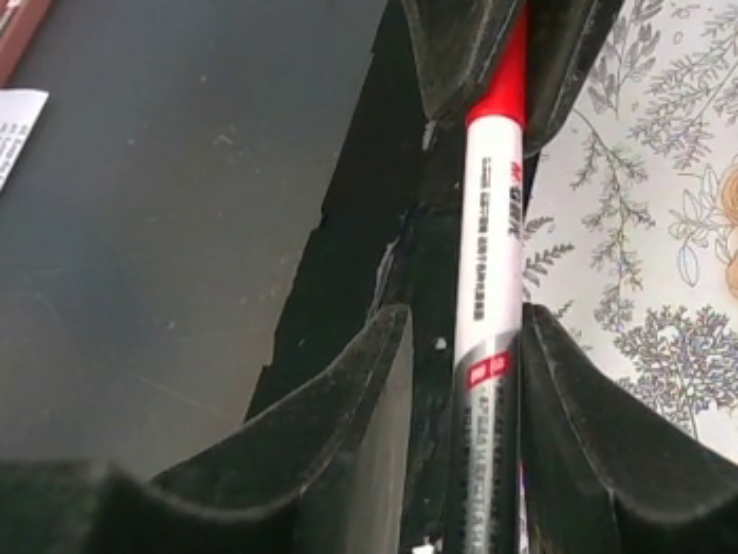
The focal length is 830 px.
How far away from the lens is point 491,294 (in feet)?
0.419

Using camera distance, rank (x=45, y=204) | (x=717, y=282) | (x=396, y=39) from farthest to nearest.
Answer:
1. (x=45, y=204)
2. (x=396, y=39)
3. (x=717, y=282)

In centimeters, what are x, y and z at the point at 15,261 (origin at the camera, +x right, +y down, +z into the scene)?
(-23.0, -1.2, 57.8)

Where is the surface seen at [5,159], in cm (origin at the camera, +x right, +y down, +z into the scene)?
(-26.1, -8.6, 63.0)

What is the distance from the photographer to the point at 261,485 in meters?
0.079

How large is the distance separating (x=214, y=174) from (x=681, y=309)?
30.1 centimetres

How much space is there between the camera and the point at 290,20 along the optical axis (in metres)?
0.564

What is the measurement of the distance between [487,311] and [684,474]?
0.181 feet

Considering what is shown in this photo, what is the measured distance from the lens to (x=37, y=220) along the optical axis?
58.7 cm

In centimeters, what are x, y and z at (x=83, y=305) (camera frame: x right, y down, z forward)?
(-17.1, 1.6, 53.0)

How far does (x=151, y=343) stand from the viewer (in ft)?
1.610

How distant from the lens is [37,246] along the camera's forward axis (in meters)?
0.575

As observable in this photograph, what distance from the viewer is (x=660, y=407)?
344 mm

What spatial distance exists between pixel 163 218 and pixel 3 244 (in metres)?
0.133

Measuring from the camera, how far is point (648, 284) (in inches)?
14.51

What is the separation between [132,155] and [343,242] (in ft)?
0.639

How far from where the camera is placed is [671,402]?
34.2 cm

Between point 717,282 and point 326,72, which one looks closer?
point 717,282

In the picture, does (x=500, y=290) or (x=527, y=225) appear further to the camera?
(x=527, y=225)

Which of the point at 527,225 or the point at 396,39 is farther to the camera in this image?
the point at 396,39

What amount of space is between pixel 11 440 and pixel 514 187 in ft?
1.465

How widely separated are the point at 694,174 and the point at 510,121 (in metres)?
0.270

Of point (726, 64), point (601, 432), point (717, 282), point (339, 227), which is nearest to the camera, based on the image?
point (601, 432)
